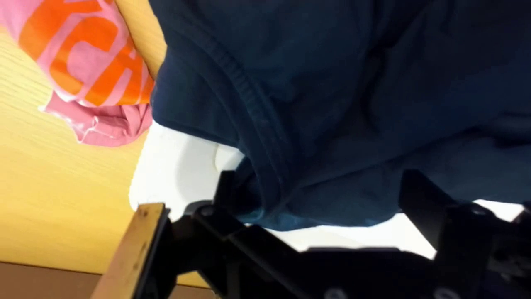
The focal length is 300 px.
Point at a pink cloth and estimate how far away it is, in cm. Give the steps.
Location: (83, 79)
Endpoints: (49, 79), (130, 36)
Size in pixels = √((130 - 49)² + (79 - 36)²) = 92 px
Real size ≈ 8.1 cm
Distance = focal length × real size / size in pixels = 300 × 8.1 / 92 = 26.4 cm
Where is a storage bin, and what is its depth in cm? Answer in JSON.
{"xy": [174, 166], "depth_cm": 20.2}
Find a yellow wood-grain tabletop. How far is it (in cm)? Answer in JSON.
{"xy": [57, 199], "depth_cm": 38.8}
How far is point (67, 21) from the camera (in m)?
0.257
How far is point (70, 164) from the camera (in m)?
0.368
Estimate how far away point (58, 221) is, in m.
0.403
